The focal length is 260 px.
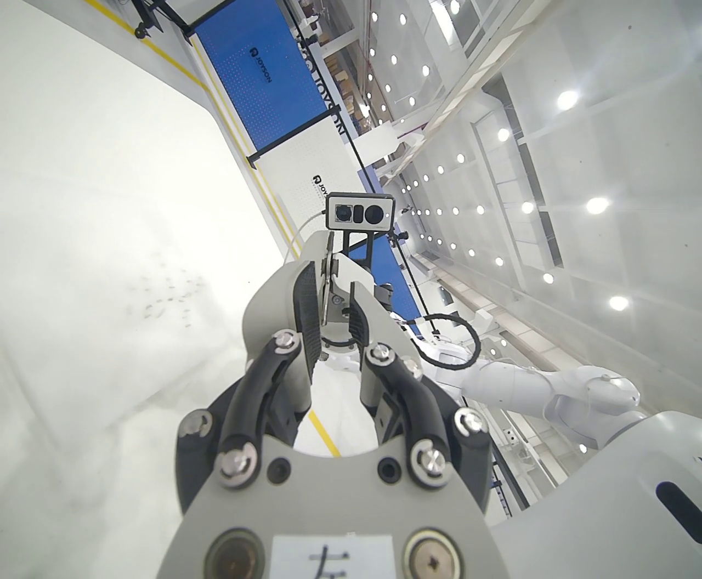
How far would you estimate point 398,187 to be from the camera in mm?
7488

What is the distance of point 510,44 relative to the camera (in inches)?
132.72

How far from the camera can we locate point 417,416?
0.223ft

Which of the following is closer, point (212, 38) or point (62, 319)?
point (62, 319)

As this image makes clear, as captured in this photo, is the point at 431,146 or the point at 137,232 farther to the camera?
the point at 431,146

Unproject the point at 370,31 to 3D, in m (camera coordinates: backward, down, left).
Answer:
(-5.805, -6.041, -0.690)

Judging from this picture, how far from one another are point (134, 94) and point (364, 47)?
809.1cm

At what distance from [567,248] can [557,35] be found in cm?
302.2

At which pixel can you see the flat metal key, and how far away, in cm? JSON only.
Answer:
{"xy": [327, 274], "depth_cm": 15.3}

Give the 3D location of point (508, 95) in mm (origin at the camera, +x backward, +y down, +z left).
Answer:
(-4100, -3199, -2768)

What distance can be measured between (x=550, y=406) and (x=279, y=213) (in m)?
3.08

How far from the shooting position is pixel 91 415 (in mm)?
170

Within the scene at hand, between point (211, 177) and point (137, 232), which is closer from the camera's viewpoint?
point (137, 232)

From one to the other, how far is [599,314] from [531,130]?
126.08 inches

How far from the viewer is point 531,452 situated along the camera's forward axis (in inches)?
174.38

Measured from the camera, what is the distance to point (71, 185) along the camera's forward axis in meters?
0.21

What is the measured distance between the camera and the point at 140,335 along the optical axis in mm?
228

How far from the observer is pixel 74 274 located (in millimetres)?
193
